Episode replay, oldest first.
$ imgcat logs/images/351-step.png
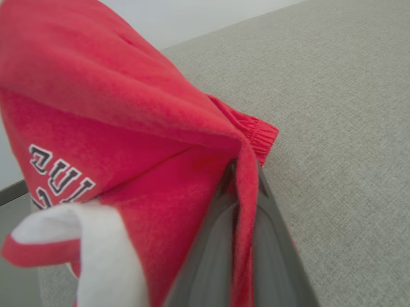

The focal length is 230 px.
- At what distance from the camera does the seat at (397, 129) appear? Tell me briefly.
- That's 0.200 metres.
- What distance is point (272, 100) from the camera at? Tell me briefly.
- Roughly 0.260 metres.
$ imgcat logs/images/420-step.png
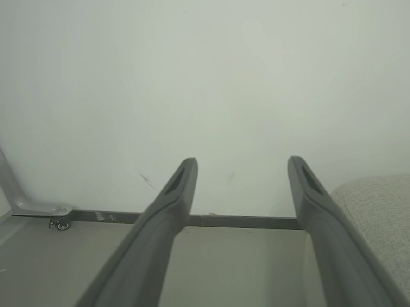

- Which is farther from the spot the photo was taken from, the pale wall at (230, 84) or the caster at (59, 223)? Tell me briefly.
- The more distant is the caster.
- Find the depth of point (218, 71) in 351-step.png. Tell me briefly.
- 0.322 metres or so.
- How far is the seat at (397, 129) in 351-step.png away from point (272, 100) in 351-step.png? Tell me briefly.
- They're about 0.128 metres apart.
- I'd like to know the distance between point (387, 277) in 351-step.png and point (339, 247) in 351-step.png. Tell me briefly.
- Approximately 0.033 metres.
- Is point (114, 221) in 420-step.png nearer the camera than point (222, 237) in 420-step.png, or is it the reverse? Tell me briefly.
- That's point (222, 237) in 420-step.png.
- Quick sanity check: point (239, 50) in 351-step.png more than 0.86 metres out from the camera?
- No.
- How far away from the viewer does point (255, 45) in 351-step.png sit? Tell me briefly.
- 0.359 metres.
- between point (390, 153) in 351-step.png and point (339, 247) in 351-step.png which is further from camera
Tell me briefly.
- That would be point (390, 153) in 351-step.png.
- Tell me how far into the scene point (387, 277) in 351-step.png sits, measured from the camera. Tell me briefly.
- 0.125 metres or so.
